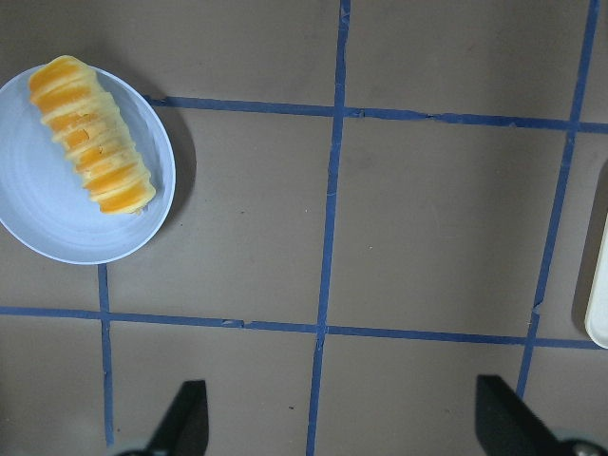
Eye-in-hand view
The z-distance from the camera to the surface at (12, 373) is 0.519 m.
By my estimate, the surface at (39, 349) is 0.511 m from the camera.
By my estimate, the surface at (465, 427) is 0.528 m from the camera.
The distance between the lens and the surface at (432, 431) is 0.530 m.
Seen from the camera, the surface at (535, 119) lies at a depth of 0.444 m.
The camera's distance to the surface at (539, 190) comes out to 0.460 m.
The straight-line distance between the surface at (432, 431) and the surface at (539, 190) is 0.309 m.
The camera depth at the surface at (480, 39) is 0.427 m.
